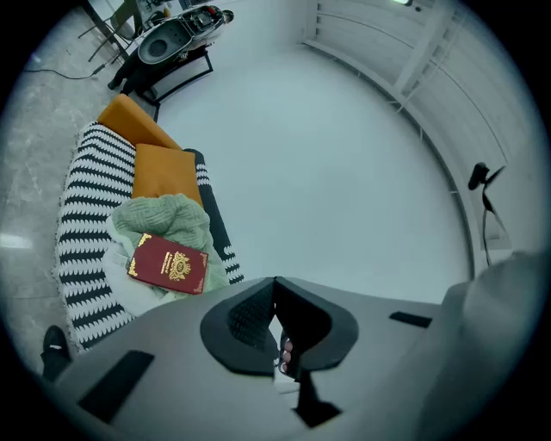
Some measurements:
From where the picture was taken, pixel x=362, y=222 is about 28.6 inches away.
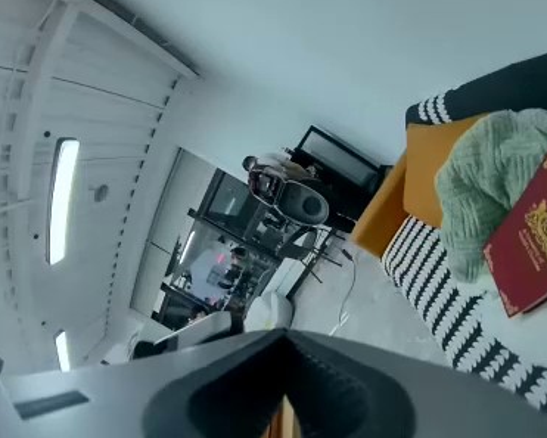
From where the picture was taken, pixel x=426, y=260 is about 25.9 inches away.
